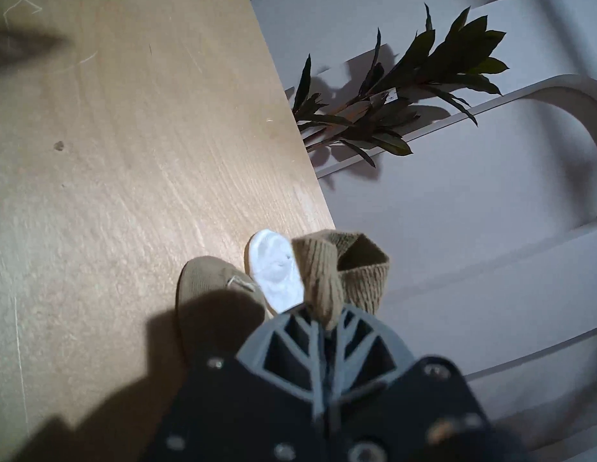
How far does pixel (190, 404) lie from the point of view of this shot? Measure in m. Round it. 0.07 meters
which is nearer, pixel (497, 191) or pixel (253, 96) pixel (253, 96)
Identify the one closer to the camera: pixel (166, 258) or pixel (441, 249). pixel (166, 258)
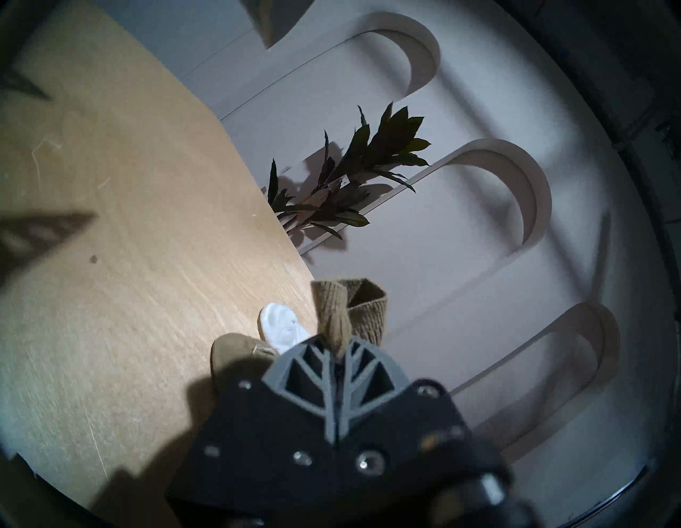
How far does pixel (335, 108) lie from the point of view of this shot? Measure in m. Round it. 1.87 meters
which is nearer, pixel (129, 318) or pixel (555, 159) pixel (129, 318)
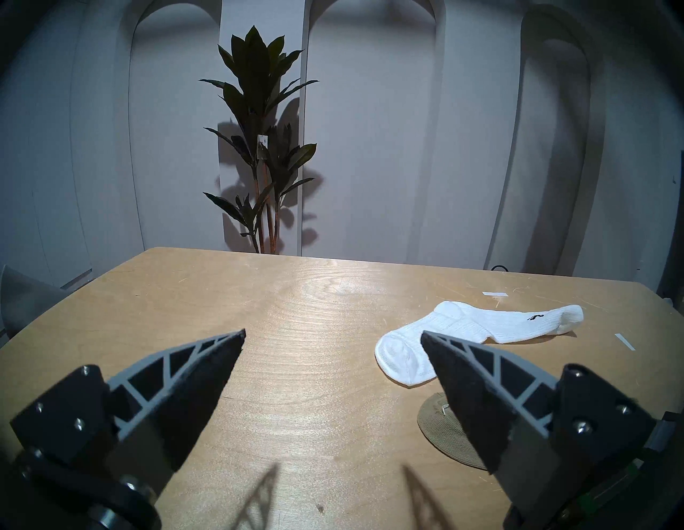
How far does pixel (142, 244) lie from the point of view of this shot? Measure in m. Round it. 1.94 meters
